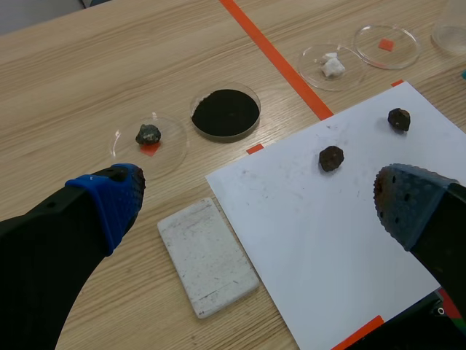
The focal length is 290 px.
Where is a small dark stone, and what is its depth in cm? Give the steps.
Location: (330, 157)
Opposite edges: (320, 163), (342, 152)
Span in pixels = sqrt((342 - 320)**2 + (163 - 152)**2) = 25 px
Real span ~ 2.7 cm
Distance = focal length * real span / span in pixels = 290 * 2.7 / 25 = 31.3 cm
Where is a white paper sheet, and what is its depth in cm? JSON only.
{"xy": [333, 271], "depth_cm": 27.0}
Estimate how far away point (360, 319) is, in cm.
25.0
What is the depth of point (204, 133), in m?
0.347
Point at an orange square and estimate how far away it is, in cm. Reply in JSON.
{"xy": [386, 44], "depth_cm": 41.3}
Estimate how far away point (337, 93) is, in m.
0.373
